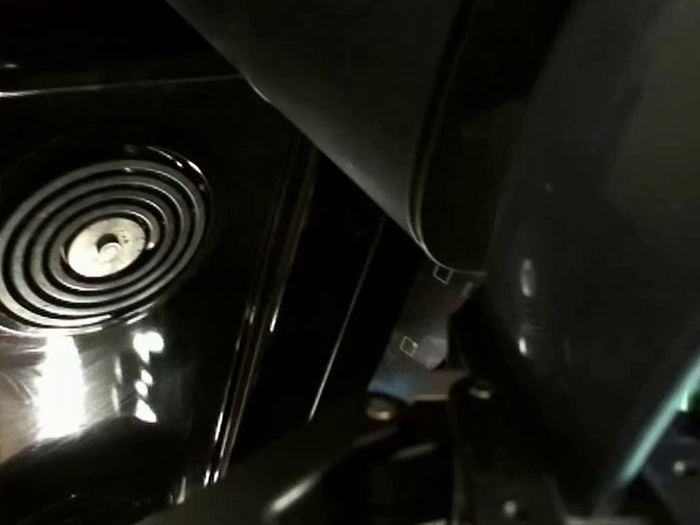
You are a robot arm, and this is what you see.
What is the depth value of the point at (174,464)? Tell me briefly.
It's 78.7 cm away.
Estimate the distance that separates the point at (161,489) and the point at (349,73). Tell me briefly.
Somewhere around 65.6 cm.
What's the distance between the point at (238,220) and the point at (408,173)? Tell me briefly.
Roughly 33.1 cm in a straight line.
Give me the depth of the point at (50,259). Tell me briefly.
Its depth is about 49.2 cm.
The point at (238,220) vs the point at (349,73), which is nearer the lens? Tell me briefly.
The point at (349,73) sits closer.
